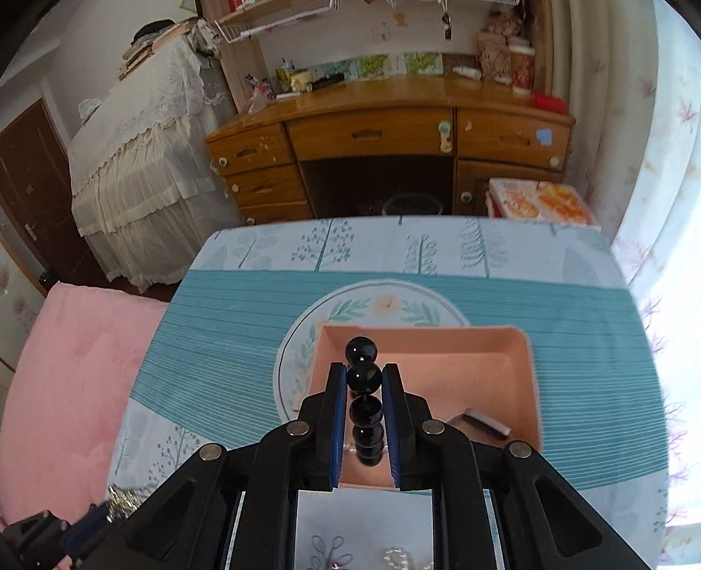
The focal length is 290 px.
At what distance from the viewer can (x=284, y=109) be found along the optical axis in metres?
0.81

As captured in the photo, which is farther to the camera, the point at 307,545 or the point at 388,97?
the point at 388,97

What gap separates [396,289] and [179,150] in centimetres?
104.2

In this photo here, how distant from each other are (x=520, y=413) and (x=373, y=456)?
0.15 meters

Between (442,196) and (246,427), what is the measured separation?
827 mm

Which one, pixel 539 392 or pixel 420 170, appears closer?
pixel 539 392

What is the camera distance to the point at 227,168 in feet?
3.00

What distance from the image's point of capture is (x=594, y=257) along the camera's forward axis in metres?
0.29

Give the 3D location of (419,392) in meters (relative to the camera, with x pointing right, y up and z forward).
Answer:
(0.063, -0.099, 0.245)

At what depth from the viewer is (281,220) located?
1.07m

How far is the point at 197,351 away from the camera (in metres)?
0.33

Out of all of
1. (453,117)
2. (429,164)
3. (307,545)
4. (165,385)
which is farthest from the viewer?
(429,164)

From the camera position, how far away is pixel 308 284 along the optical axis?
36.2cm

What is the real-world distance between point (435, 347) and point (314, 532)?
0.21 meters

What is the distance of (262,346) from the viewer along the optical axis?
316 millimetres

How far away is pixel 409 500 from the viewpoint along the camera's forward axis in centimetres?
18.4

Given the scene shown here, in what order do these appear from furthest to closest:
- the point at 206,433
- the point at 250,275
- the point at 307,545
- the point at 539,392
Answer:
1. the point at 250,275
2. the point at 206,433
3. the point at 539,392
4. the point at 307,545

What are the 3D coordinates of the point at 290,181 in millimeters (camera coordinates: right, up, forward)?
(-206, 357, 918)

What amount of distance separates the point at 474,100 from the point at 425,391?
2.396 ft

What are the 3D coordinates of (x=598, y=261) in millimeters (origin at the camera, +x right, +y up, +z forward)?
(347, 41, 287)

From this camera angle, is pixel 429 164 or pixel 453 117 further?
pixel 429 164

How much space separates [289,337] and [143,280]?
1688 millimetres

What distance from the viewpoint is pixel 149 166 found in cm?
84.9
